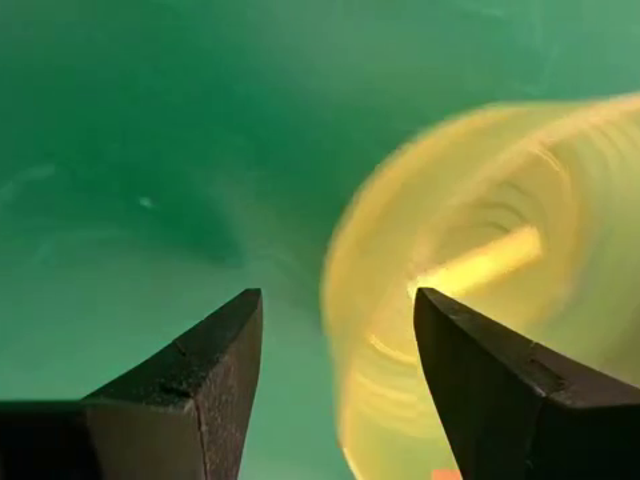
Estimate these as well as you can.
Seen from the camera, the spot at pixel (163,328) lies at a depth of 127 mm.
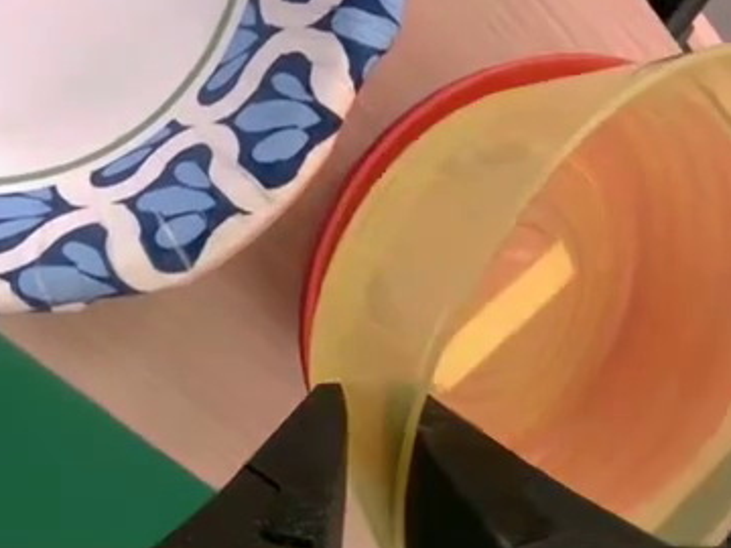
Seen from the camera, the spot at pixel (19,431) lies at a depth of 200 mm.
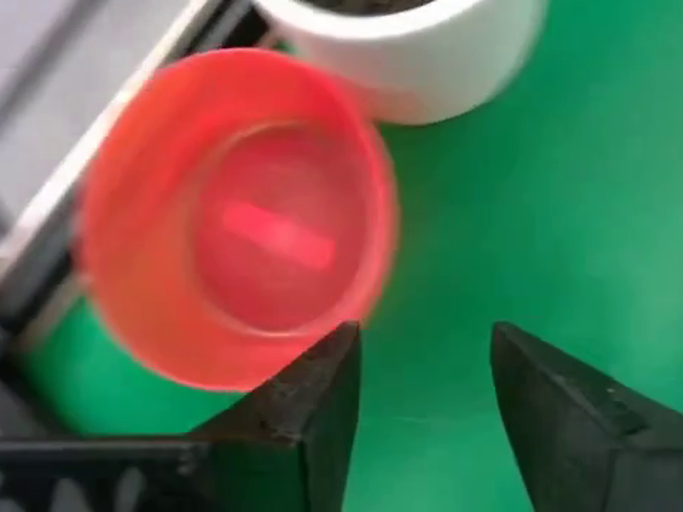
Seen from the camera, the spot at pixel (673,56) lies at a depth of 168 mm.
